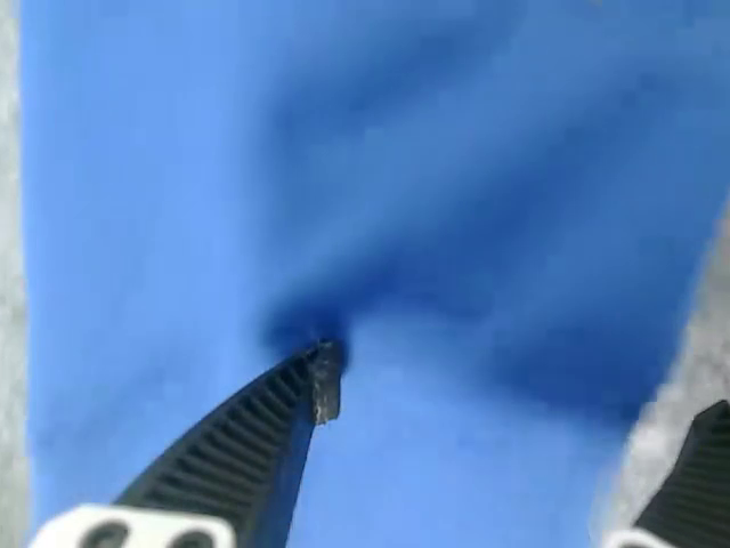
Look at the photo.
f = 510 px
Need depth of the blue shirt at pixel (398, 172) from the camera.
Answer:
About 5.0 in.
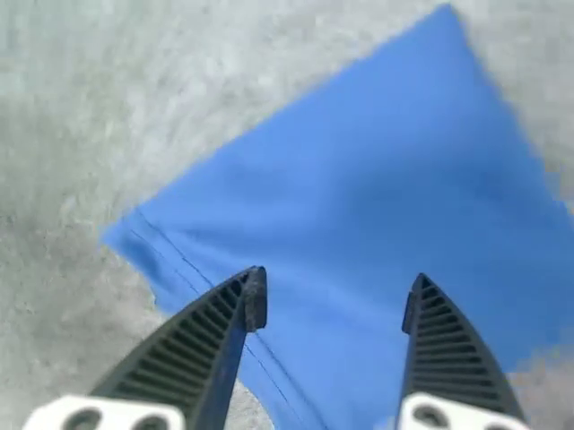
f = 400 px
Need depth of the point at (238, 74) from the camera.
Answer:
About 7.3 in.
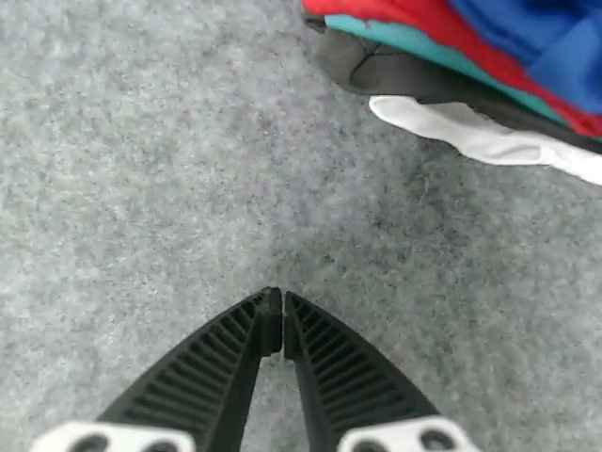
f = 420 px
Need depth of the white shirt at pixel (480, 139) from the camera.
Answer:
About 5.3 in.
